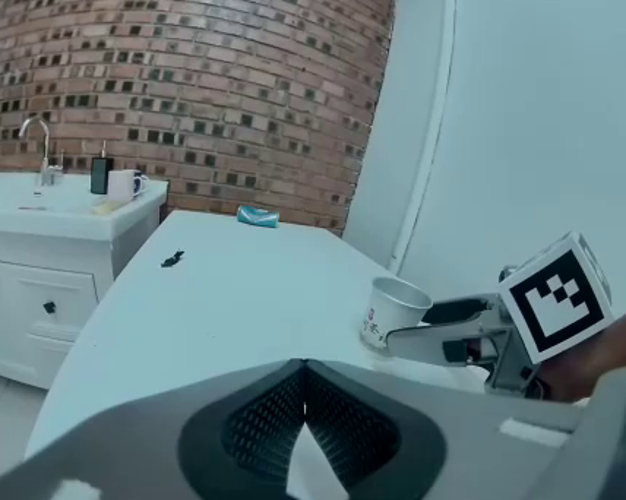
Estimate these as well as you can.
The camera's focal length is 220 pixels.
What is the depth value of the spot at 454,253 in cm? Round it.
About 60 centimetres.
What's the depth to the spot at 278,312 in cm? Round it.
30 centimetres from the camera.
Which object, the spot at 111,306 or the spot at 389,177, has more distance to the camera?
It would be the spot at 389,177.
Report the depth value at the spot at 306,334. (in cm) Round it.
About 27 centimetres.
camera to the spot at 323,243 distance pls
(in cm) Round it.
70 centimetres, roughly.
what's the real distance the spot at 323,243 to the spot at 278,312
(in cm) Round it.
42 centimetres or so.
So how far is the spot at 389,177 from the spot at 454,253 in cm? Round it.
~41 centimetres
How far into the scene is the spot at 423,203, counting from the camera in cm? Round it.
71 centimetres.
